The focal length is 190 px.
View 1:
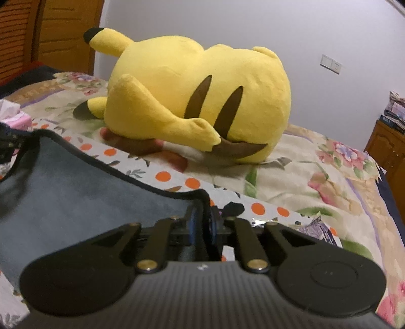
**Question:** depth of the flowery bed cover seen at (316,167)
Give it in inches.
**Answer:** 16.7

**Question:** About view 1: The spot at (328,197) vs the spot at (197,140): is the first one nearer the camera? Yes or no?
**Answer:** No.

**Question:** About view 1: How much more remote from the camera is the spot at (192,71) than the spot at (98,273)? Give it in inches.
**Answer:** 10.0

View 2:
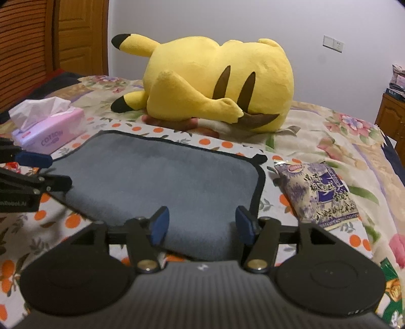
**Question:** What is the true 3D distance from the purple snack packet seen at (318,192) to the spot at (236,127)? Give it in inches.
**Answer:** 9.5

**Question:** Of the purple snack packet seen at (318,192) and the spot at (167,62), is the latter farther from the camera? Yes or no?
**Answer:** Yes.

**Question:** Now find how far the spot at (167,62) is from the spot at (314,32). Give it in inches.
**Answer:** 50.5

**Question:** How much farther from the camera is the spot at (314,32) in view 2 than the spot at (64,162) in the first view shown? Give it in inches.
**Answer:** 29.3

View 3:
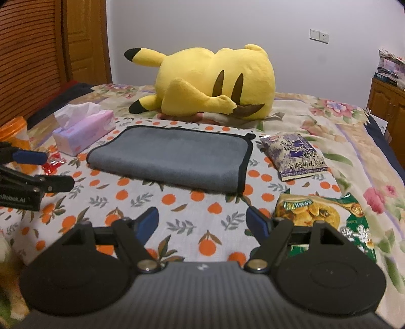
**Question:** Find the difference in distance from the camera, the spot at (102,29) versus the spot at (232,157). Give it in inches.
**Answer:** 37.5

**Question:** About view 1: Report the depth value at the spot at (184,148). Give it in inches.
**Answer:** 14.1

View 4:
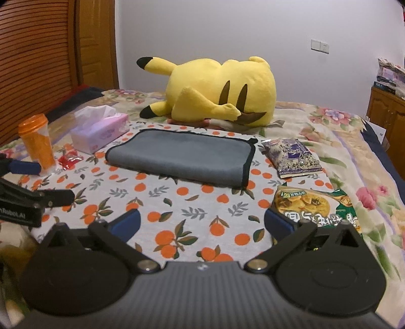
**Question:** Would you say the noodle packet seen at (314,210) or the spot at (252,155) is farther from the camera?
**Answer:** spot at (252,155)

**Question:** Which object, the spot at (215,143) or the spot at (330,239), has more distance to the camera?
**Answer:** spot at (215,143)

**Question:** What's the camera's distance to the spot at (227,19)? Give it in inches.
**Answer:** 47.3

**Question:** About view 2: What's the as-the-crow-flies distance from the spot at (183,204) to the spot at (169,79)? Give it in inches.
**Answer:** 9.4

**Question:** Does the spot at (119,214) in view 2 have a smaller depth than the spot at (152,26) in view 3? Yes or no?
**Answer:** Yes.

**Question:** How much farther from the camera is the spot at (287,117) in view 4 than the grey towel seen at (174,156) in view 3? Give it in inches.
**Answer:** 13.9

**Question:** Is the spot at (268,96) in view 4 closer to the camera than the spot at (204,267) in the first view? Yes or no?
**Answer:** No.

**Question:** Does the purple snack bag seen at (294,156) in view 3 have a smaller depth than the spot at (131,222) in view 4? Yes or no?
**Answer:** No.

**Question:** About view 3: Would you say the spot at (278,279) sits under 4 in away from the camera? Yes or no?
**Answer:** Yes.

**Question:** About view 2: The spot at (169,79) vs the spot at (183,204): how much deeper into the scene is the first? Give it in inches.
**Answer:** 4.8

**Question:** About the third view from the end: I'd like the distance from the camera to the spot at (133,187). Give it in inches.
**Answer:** 8.2

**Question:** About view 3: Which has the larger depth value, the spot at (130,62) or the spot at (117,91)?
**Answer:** spot at (130,62)

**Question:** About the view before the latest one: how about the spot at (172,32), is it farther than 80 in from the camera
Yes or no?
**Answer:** No.

